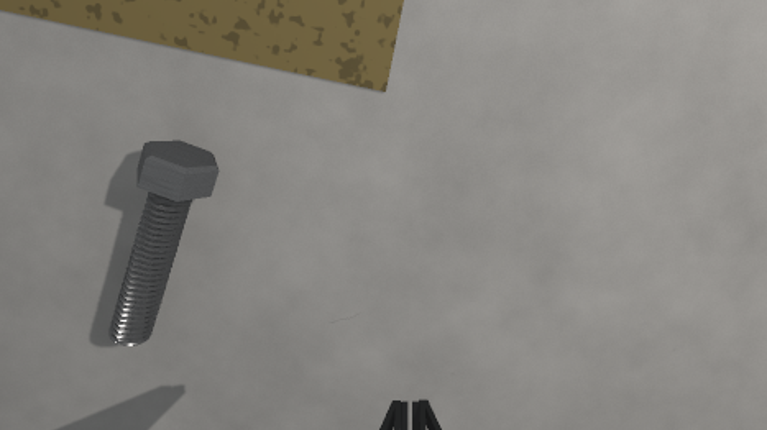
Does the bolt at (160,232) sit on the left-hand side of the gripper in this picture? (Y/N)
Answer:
Y
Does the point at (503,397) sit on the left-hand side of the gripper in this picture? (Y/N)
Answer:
N
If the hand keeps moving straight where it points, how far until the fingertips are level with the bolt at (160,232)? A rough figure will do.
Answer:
10 centimeters
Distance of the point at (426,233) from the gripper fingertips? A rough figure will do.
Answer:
12 centimeters
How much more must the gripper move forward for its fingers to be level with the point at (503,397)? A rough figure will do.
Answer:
12 centimeters
